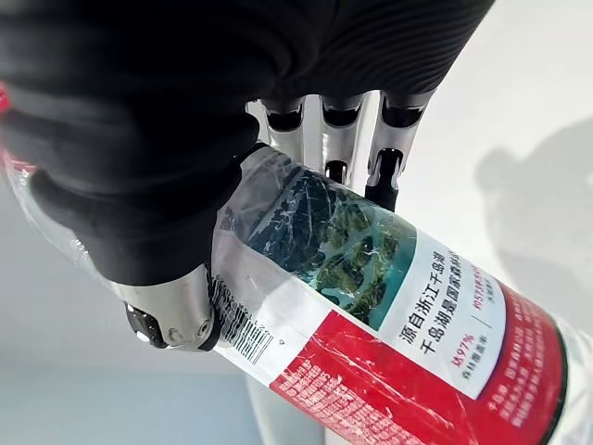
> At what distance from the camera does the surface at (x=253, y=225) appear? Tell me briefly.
Looking through the camera, the surface at (x=253, y=225) is about 0.091 meters away.
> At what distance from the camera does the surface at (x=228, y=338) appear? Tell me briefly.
Looking through the camera, the surface at (x=228, y=338) is about 0.093 meters away.
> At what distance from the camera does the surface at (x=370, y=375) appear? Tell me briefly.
Looking through the camera, the surface at (x=370, y=375) is about 0.079 meters away.
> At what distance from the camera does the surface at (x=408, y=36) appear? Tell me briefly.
Looking through the camera, the surface at (x=408, y=36) is about 0.061 meters away.
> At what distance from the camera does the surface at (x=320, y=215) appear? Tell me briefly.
Looking through the camera, the surface at (x=320, y=215) is about 0.092 meters away.
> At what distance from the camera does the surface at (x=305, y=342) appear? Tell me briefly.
Looking through the camera, the surface at (x=305, y=342) is about 0.083 meters away.
